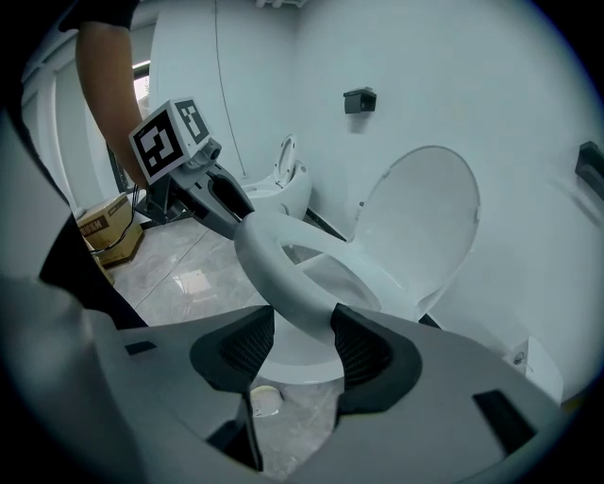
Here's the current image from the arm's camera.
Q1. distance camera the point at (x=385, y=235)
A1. 0.435 m

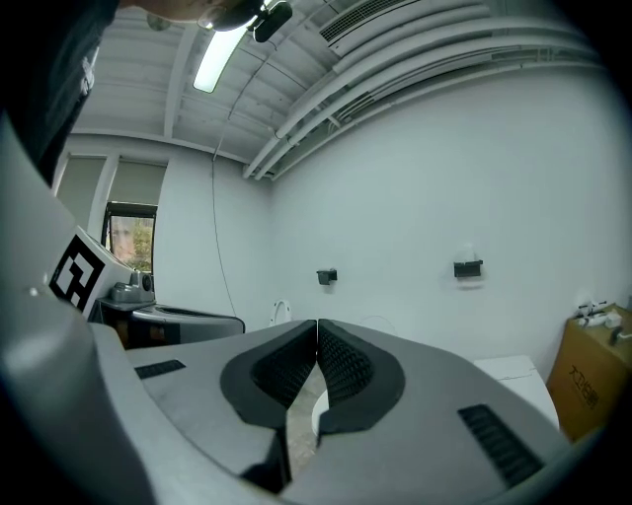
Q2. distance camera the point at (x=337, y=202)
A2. 1.398 m

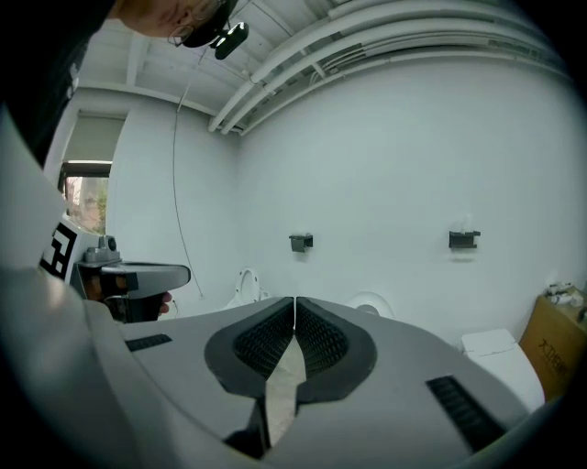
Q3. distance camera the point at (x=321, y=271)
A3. 1.100 m

